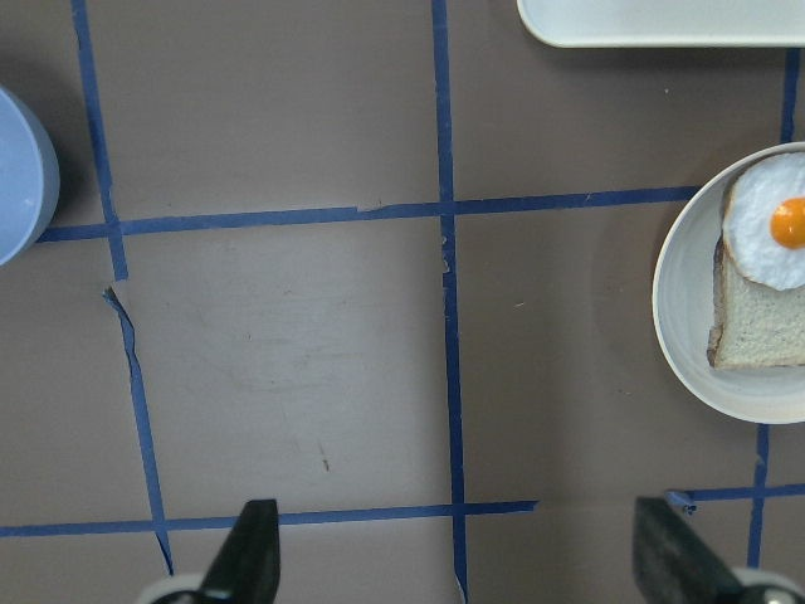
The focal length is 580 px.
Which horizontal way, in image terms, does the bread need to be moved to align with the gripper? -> left
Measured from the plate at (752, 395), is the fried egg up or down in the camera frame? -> up
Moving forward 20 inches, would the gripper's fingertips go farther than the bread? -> yes
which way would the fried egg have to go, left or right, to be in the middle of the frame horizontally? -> left
